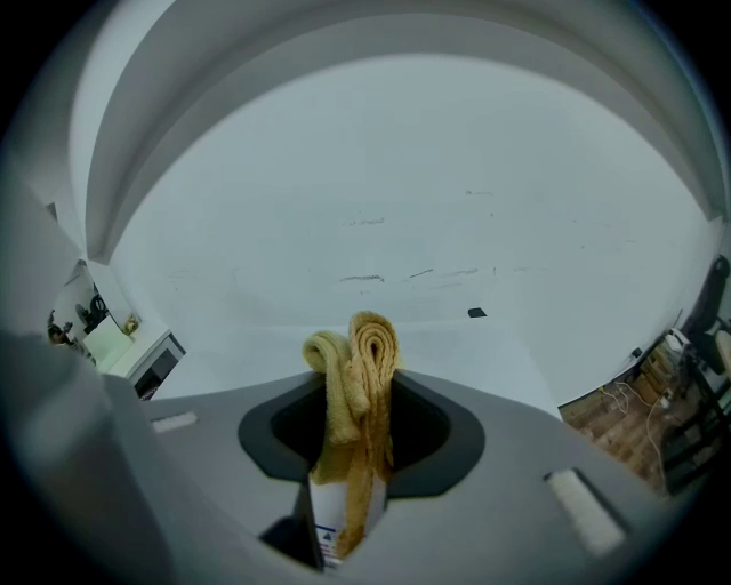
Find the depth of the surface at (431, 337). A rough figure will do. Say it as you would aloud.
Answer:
thirty-four centimetres
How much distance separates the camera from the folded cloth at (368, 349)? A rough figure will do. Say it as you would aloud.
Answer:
ten centimetres
